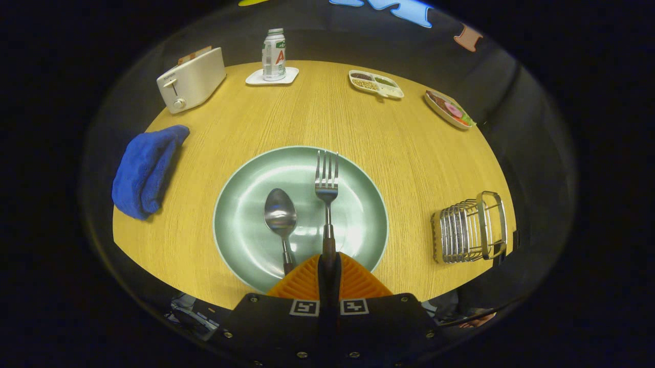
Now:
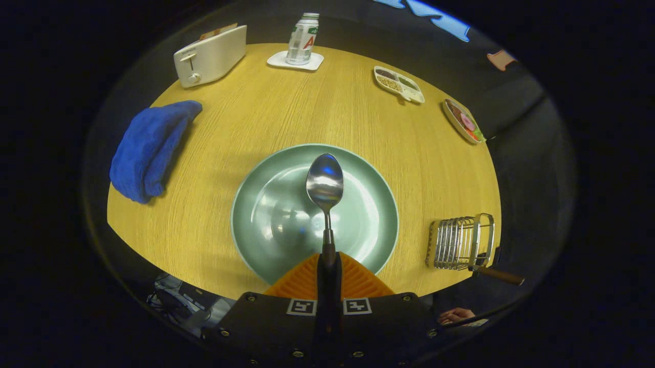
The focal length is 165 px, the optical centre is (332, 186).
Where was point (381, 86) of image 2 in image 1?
[358, 88]
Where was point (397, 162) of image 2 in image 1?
[383, 158]
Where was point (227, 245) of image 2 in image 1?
[215, 255]
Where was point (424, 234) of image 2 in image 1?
[426, 228]
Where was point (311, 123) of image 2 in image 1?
[289, 132]
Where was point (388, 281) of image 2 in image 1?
[392, 282]
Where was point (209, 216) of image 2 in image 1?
[200, 228]
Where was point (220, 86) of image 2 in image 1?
[204, 109]
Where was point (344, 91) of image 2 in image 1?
[319, 98]
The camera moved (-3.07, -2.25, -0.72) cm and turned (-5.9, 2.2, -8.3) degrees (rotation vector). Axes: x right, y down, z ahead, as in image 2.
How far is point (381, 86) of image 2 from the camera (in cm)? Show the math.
Same point in image 1: (358, 88)
Lens distortion: too large to triangulate
Depth ≈ 34.1 cm
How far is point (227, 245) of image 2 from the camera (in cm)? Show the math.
Same point in image 1: (215, 255)
Lens distortion: too large to triangulate
Depth ≈ 16.0 cm
